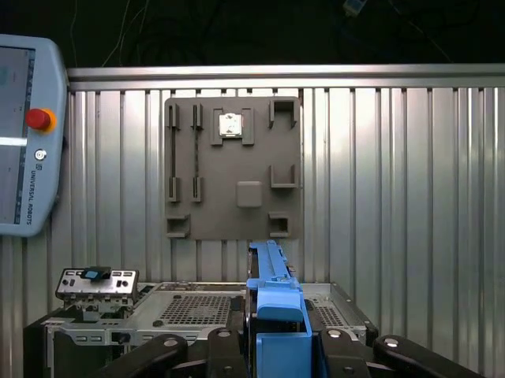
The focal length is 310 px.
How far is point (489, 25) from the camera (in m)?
1.303
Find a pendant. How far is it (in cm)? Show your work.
Position in the image: (23, 134)
Endpoints: (33, 37), (33, 235)
Span in the image = 235 − 37 = 198 px
True span ≈ 29.2 cm
Distance from the camera = focal length × true span / span in the image = 310 × 29.2 / 198 = 45.7 cm
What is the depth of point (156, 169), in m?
0.487
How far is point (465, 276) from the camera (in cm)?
47.8
